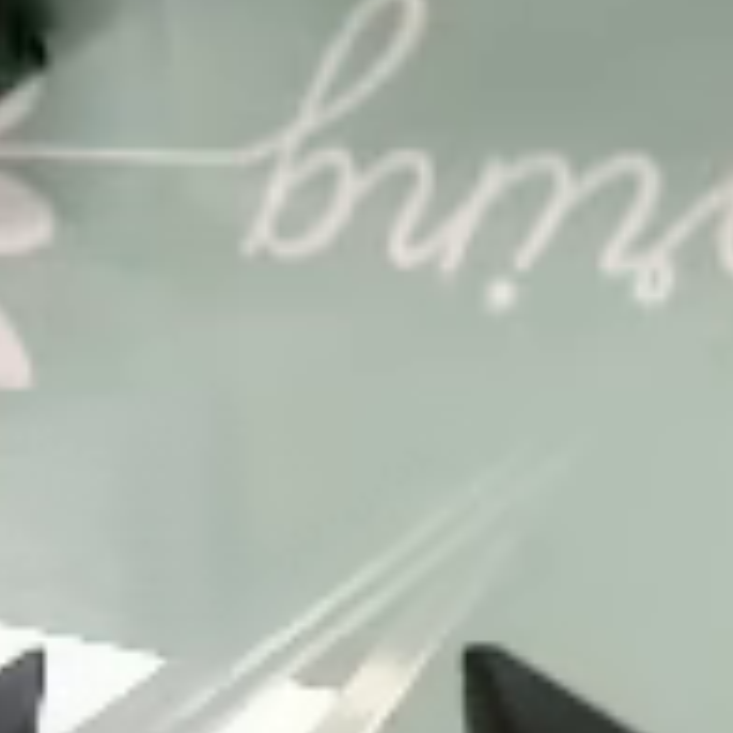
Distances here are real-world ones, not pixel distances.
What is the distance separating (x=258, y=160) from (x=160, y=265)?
0.025 m

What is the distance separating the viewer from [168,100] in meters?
0.250

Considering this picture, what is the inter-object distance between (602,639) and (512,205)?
6.3 cm

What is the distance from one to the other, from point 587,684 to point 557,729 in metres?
0.080

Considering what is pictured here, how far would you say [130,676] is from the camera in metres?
0.290

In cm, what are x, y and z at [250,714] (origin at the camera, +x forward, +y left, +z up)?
(28.0, 1.9, -5.7)

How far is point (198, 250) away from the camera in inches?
10.05

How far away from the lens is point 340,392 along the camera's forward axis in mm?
252

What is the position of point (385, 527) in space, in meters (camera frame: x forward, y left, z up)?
(0.256, -0.003, -0.024)

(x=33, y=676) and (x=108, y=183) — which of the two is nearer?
(x=33, y=676)

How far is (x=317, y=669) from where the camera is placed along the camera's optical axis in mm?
270

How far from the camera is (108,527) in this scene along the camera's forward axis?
0.924ft

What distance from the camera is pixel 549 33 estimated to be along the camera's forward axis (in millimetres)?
219

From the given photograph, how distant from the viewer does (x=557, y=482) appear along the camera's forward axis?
0.785 feet

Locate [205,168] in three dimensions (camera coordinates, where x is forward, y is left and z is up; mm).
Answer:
(250, 24, 29)

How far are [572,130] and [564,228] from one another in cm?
1.3

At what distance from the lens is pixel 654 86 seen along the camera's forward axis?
8.47 inches

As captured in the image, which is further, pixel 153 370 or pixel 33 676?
pixel 153 370

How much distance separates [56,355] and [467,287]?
7.5 cm
